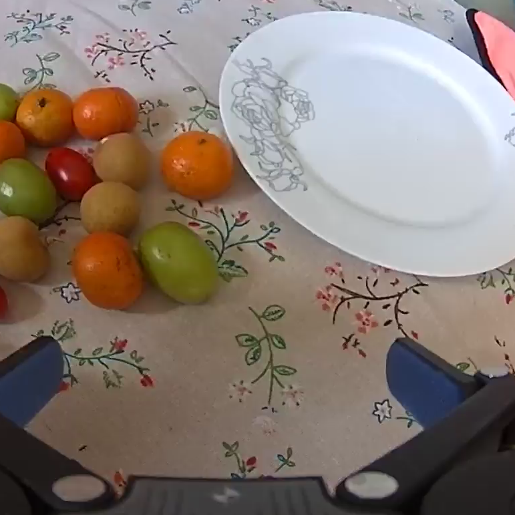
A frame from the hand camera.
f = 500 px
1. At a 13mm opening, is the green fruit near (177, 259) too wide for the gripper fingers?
Yes.
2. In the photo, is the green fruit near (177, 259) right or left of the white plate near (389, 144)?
Left.
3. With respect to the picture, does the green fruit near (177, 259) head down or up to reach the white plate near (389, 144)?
Up.
